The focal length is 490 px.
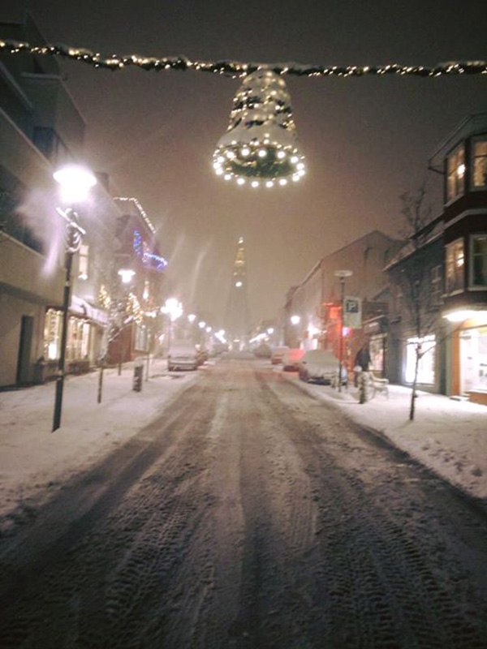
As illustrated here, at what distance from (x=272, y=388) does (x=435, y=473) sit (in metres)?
14.2

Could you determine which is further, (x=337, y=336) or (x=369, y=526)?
(x=337, y=336)

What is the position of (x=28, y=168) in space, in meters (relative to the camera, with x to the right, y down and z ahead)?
(-7.49, -5.43, 17.12)

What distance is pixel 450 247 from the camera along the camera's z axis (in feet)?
61.6

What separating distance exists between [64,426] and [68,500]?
187 inches

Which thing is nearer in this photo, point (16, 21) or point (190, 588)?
point (190, 588)

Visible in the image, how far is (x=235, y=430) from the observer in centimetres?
1058

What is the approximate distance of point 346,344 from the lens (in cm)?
3612

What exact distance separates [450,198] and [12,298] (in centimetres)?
1687

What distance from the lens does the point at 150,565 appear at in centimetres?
397

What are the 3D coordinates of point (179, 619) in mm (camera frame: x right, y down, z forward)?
(-411, 1903, 3176)

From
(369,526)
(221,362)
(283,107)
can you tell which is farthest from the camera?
(221,362)

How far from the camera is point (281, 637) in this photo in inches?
118

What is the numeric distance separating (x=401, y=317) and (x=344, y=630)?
24283 mm

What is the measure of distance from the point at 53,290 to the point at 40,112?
24.5 feet

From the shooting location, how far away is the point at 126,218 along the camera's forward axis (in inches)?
1473

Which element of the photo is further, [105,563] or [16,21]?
[16,21]

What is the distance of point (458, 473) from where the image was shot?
7.16 m

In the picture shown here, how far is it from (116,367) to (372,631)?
32.1m

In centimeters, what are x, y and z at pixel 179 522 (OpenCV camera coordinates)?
(-65, 201, 500)

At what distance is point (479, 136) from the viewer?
17297mm

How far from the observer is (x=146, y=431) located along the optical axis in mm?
10305

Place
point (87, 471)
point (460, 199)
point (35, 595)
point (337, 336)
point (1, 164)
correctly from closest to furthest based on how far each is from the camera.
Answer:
point (35, 595) < point (87, 471) < point (1, 164) < point (460, 199) < point (337, 336)
